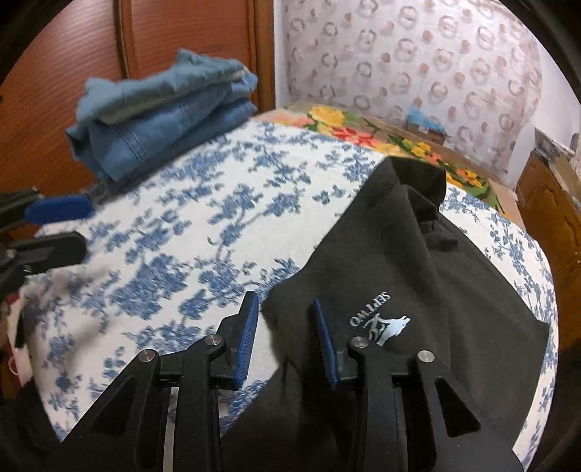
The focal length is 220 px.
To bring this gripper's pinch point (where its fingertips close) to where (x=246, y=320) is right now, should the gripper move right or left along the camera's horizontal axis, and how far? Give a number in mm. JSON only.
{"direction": "left", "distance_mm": 18}

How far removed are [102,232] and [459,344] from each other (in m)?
0.334

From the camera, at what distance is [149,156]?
0.731ft

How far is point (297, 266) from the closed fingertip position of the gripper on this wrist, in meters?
0.036

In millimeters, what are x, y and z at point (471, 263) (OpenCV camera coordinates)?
(167, 20, 147)

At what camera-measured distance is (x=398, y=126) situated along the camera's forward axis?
5.097 ft

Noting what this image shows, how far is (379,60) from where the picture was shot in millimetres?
1240

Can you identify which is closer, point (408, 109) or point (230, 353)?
point (230, 353)

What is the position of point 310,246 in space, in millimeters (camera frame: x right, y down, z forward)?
(20, 4, 171)

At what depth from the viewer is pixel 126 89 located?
149mm

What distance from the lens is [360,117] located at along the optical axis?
3.616 feet

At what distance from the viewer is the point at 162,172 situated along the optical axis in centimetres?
25.6

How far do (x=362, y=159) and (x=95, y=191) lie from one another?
38.8cm

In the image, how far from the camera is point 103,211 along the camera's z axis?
21.1 centimetres

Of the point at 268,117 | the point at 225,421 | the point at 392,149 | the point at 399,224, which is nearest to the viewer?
the point at 225,421

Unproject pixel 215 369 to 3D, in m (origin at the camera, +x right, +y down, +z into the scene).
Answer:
(-0.024, 0.045, 0.066)

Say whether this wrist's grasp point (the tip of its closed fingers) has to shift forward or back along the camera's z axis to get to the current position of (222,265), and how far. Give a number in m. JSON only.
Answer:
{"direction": "forward", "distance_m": 0.032}

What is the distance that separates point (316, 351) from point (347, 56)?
6.879 ft

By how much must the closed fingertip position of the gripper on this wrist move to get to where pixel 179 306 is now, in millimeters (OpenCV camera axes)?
(-74, 9, 9)

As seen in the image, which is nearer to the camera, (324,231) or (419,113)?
(324,231)

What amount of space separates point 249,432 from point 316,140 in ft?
1.078

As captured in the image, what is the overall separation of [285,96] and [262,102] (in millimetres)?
982

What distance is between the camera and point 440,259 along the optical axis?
151 mm

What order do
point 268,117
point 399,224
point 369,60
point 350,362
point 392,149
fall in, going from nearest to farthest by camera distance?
point 350,362 → point 399,224 → point 392,149 → point 268,117 → point 369,60

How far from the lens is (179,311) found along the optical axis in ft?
0.446

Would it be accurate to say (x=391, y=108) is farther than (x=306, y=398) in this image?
Yes

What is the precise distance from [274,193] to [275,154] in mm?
80
